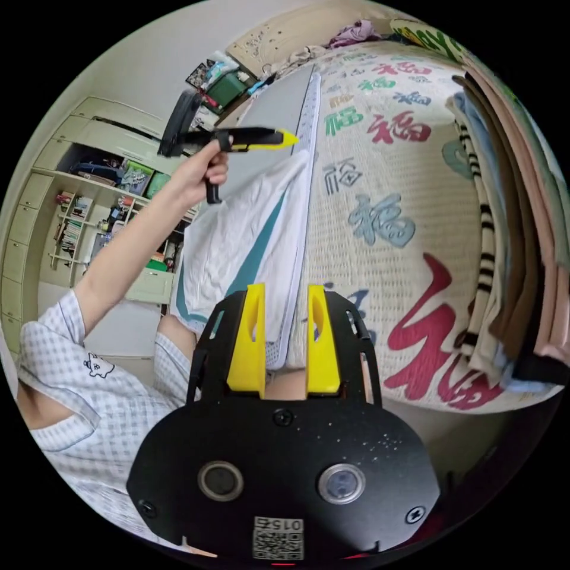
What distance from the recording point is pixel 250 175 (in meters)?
0.381

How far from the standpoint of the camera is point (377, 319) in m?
0.175

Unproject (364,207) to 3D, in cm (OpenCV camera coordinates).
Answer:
(10.7, -11.5, 19.9)

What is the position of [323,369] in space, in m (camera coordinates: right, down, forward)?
(0.015, 0.032, 0.065)

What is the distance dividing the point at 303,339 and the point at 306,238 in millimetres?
156

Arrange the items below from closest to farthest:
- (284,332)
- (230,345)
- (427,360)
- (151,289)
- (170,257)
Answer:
(230,345) < (427,360) < (284,332) < (151,289) < (170,257)

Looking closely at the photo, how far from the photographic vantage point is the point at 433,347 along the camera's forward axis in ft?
0.439

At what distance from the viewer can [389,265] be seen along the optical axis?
6.83 inches

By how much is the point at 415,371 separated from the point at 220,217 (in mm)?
517

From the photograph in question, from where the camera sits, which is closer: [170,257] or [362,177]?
[362,177]

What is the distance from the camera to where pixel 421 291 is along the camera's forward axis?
14.9 cm

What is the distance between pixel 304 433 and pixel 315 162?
37.4 centimetres

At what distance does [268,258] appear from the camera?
0.281 meters

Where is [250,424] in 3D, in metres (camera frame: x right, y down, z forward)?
(-0.012, 0.042, 0.043)

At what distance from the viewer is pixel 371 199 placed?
194mm

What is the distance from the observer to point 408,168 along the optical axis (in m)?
0.162

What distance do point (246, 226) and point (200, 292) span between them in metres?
0.206

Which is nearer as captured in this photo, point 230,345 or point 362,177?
point 230,345

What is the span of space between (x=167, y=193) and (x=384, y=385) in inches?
16.02

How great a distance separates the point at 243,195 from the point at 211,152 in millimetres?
187

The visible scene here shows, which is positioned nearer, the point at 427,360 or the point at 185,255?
the point at 427,360

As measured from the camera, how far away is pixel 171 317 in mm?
561

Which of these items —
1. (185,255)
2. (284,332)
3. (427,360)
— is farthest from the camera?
(185,255)
